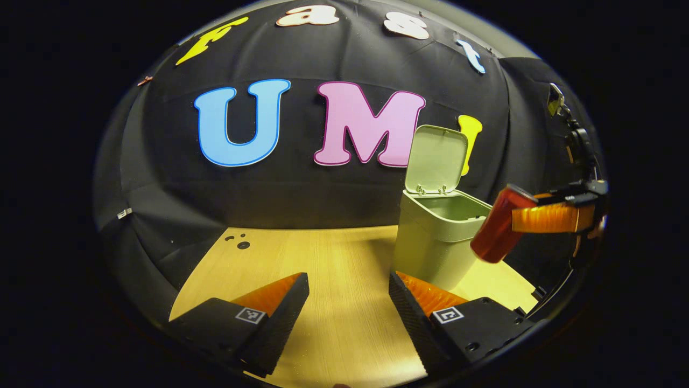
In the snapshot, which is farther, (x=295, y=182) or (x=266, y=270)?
(x=295, y=182)

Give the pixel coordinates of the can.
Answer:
(498, 223)

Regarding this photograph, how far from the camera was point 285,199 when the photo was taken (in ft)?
1.896

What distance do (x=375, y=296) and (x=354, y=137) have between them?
0.514 meters

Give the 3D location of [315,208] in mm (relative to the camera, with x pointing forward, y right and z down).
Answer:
(616, -107, 40)

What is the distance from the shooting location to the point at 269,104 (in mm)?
387

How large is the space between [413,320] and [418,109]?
0.605m

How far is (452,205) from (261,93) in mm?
671

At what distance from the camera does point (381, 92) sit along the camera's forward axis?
0.428m

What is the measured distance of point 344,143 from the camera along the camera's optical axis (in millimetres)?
496

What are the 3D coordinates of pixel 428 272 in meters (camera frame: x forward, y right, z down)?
(0.304, 0.177, 0.176)

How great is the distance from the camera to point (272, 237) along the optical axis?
62.0cm

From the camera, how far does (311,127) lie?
458 mm

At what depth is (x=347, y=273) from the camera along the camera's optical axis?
46.3 cm

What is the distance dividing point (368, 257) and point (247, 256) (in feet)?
1.365

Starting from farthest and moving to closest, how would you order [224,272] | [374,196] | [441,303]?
[374,196], [224,272], [441,303]

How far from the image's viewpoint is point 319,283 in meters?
0.419

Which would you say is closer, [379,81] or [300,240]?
[379,81]
